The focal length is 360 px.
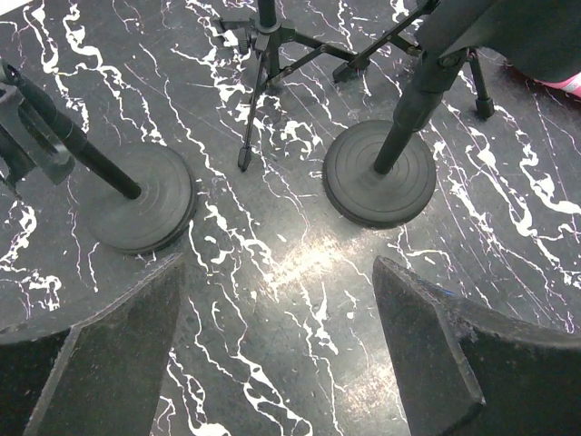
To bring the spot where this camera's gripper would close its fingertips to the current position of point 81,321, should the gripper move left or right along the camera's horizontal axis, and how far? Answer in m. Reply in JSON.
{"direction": "left", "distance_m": 0.043}

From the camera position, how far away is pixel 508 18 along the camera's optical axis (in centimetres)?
13.8

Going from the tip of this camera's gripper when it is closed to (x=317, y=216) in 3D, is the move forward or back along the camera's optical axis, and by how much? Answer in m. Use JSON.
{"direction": "forward", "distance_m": 0.199}

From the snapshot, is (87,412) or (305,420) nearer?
(87,412)

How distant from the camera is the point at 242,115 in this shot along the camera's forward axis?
37.9 centimetres

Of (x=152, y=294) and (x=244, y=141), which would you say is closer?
(x=152, y=294)

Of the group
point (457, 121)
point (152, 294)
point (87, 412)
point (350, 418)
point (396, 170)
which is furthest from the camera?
point (457, 121)

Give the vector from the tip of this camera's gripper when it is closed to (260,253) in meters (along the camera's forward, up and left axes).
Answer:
(0.192, -0.013, 0.020)

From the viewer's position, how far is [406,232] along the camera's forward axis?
341 mm

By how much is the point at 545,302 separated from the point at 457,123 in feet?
0.623

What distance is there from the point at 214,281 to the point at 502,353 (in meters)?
0.295

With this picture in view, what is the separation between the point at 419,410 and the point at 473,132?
0.339m

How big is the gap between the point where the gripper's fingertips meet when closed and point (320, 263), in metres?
0.193

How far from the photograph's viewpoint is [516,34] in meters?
0.143

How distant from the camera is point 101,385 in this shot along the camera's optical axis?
0.081 metres

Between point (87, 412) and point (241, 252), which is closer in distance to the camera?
point (87, 412)

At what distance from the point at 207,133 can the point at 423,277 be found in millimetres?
260

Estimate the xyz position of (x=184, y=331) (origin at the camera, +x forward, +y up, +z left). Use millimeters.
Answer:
(327, -102, 91)

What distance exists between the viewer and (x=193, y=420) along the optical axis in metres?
0.308

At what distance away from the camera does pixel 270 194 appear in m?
0.356

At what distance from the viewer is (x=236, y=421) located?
306 millimetres

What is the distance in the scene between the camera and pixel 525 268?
0.328 meters

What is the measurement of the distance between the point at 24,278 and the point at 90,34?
0.935 ft

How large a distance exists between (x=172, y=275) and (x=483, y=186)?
1.073 feet

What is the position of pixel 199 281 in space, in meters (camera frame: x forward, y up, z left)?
(0.338, -0.057, 0.080)

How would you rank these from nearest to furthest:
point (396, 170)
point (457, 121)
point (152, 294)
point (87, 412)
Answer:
point (87, 412) → point (152, 294) → point (396, 170) → point (457, 121)

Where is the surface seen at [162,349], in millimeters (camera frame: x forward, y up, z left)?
(121, -44, 42)
